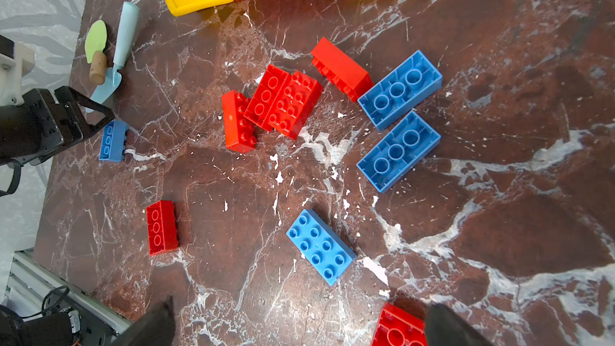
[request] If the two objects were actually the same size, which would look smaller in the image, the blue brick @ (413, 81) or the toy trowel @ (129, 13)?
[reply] the toy trowel
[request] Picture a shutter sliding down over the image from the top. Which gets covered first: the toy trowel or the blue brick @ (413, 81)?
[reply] the toy trowel
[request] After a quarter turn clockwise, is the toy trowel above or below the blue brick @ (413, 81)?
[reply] above
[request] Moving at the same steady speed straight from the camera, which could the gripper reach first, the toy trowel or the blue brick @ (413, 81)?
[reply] the blue brick
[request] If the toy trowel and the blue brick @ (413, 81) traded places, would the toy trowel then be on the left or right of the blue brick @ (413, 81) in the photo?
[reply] right
